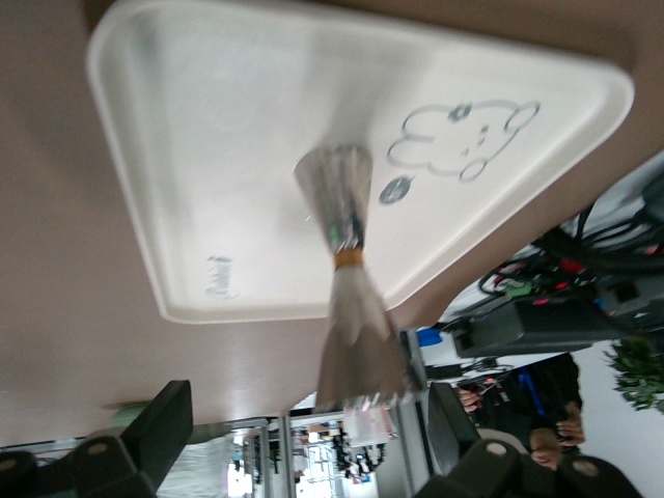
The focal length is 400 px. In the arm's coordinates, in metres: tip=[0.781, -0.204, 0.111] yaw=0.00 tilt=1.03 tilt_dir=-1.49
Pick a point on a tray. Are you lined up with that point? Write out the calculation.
Tray: pixel (208, 135)
Going straight down, the gripper lands at: (282, 182)
Gap right in the image ≈ -0.027 m
Gap up in the image ≈ 0.041 m
Image right, in the arm's axes = (cos(yaw), sin(yaw)) = (cos(0.00), sin(0.00)) = (1.000, 0.000)
Image up, in the arm's axes = (-sin(yaw), cos(yaw)) = (0.000, 1.000)
Move = gap right × image right + gap up × image up = -0.027 × (1.000, 0.000) + 0.041 × (0.000, 1.000) = (-0.027, 0.041) m
New position = tip + move = (0.781, -0.204) + (-0.027, 0.041) = (0.754, -0.163) m
Length of the move = √((-0.027)² + 0.041²) = 0.049 m
Lined up (within 0.02 m)? 0.049 ≥ 0.02, so no
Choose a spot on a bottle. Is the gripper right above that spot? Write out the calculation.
Bottle: pixel (348, 281)
Going straight down, the gripper lands at: (282, 182)
Gap right in the image ≈ 0.024 m
Gap up in the image ≈ 0.007 m (measured in the arm's xy plane; from this camera angle, the point appears below the landing spot)
Image right, in the arm's axes = (cos(yaw), sin(yaw)) = (cos(0.00), sin(0.00)) = (1.000, 0.000)
Image up, in the arm's axes = (-sin(yaw), cos(yaw)) = (0.000, 1.000)
Move = gap right × image right + gap up × image up = 0.024 × (1.000, 0.000) + 0.007 × (0.000, 1.000) = (0.024, 0.007) m
New position = tip + move = (0.781, -0.204) + (0.024, 0.007) = (0.805, -0.197) m
Length of the move = √(0.024² + 0.007²) = 0.025 m
Lined up (within 0.02 m)? 0.025 ≥ 0.02, so no
